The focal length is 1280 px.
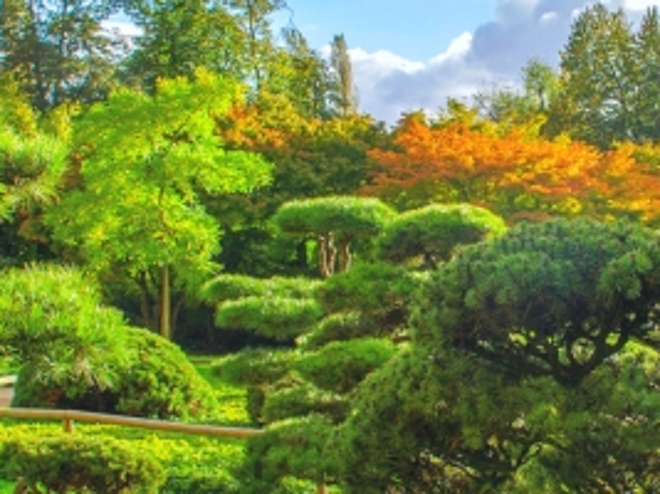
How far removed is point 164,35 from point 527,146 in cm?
1224

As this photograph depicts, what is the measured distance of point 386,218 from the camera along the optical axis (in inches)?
350

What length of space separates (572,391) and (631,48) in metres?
24.8

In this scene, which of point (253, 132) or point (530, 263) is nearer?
point (530, 263)

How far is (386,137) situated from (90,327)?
1842 cm

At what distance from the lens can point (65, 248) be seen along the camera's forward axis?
61.4ft

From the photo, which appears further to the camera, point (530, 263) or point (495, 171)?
point (495, 171)

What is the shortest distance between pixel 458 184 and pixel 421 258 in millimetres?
7469

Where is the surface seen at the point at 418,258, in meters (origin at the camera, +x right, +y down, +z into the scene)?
(0.56, 0.07, 7.94)

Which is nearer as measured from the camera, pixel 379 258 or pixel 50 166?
pixel 50 166

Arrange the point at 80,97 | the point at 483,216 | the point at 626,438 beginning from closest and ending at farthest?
the point at 626,438, the point at 483,216, the point at 80,97

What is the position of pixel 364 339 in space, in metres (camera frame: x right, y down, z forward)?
(0.22, 0.56, 7.78)

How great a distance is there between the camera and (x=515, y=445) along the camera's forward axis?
3.42 meters

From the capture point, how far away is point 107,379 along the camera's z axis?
3.37m

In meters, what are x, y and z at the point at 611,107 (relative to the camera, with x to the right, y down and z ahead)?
(6.02, -2.99, 26.89)

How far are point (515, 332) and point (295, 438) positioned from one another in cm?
91

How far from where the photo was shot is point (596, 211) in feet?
49.0

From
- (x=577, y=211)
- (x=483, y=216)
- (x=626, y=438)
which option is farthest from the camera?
(x=577, y=211)

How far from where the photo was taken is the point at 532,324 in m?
3.25

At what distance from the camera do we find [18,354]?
10.5 ft

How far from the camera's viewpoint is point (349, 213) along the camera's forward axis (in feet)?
29.7

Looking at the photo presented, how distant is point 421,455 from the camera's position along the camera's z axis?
3568 mm

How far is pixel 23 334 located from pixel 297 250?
1712 cm
